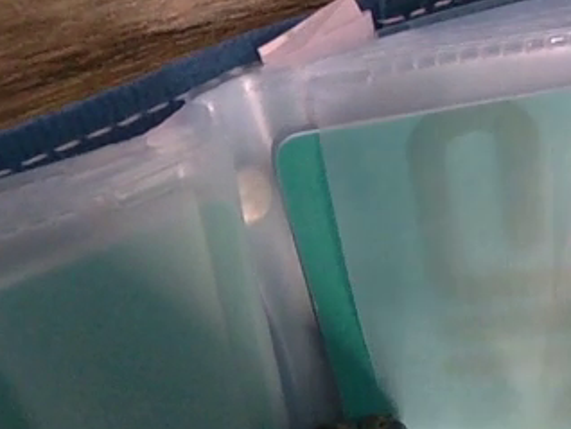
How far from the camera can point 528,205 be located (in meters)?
0.076

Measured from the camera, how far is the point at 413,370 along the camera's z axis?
0.286 ft

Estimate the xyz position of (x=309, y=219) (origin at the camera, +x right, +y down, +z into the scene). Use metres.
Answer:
(0.003, 0.001, 0.076)

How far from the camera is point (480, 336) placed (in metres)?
0.085

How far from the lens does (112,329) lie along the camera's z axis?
0.070 metres

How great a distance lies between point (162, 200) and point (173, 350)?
1.6 centimetres

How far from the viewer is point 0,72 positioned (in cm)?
6.5

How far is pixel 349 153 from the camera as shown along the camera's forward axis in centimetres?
7.2

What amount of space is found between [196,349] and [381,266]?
0.022 meters

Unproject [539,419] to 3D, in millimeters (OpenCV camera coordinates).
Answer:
(34, 28, 92)

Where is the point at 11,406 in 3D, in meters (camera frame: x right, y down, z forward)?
(-0.025, 0.018, 0.068)

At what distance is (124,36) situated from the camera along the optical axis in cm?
6.8

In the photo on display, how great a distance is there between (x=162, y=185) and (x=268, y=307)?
0.020 metres

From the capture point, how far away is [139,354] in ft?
0.236

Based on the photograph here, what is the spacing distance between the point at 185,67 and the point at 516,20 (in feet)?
0.110

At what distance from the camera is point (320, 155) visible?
7.2 cm

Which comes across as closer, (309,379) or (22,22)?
(22,22)

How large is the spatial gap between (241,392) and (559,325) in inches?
1.55
